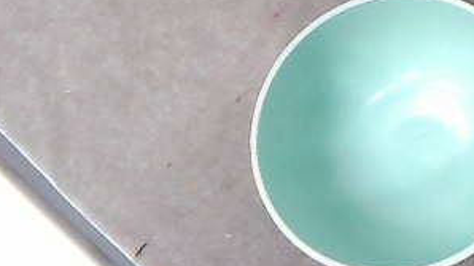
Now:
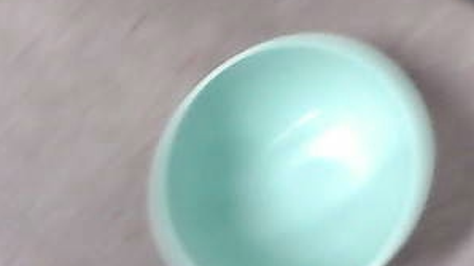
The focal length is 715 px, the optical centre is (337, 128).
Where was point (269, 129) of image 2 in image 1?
[368, 86]
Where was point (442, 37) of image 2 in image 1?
out of view
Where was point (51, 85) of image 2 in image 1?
[141, 33]
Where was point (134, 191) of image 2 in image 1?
[224, 145]
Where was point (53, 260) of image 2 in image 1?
[143, 210]
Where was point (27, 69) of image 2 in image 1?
[117, 16]
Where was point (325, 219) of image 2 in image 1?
[424, 182]
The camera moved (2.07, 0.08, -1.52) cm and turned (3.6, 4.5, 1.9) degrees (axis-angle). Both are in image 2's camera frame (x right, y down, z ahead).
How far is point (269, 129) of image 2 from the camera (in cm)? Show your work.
In image 1: (368, 86)
Lens distortion: small
Without the rotation = (368, 86) rotated by (-3.6, -4.5, -1.9) degrees = (311, 131)
Shift in x = 311 - 269 = 42 px
Pixels from centre = 311 - 337 = -26 px
Depth = (focal length × move right - pixels from centre × move ahead) / shift = (715 × 2.07 - (-26) × (-1.52)) / 42 = (1480.05 - 39.52) / 42 = 1440.53 / 42 = 34.3 cm
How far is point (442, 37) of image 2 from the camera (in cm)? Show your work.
In image 1: out of view, so can't triangulate
Depth by eye ≈ 36.6 cm
